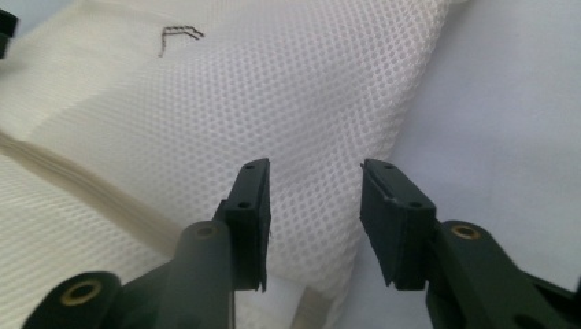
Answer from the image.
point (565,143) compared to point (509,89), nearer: Point (565,143).
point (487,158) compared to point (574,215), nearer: Point (574,215).
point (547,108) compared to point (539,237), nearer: Point (539,237).
